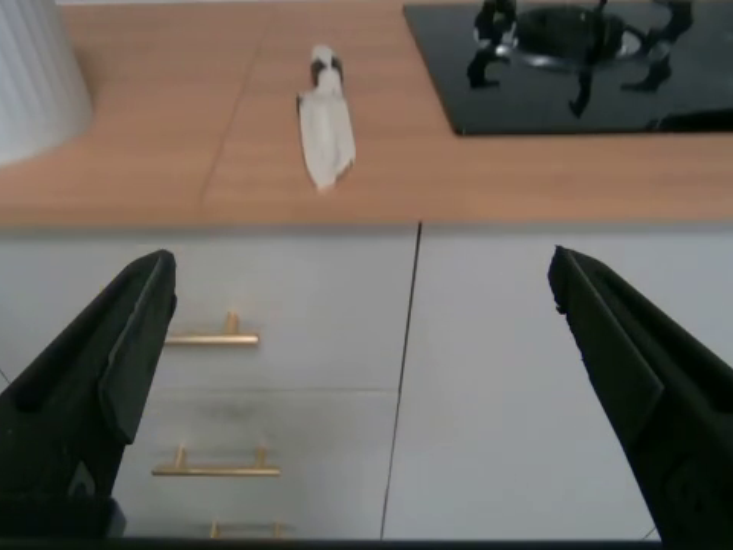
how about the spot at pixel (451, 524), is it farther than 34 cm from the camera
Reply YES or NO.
YES
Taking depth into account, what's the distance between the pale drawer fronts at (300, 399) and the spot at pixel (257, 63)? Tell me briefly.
Straight line: 36.8 cm.
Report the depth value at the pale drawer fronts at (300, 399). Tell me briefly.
Looks like 52.8 cm.
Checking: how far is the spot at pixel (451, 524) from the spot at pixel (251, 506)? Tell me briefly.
About 33.9 cm.
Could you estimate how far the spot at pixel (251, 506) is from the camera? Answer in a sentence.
The spot at pixel (251, 506) sits about 73.1 cm away.
